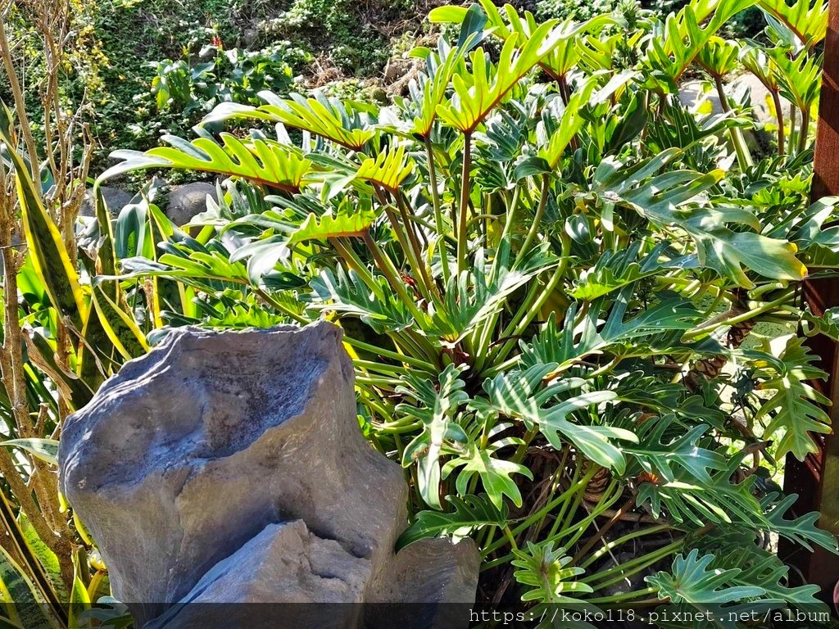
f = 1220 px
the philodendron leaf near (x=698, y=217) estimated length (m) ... 0.38
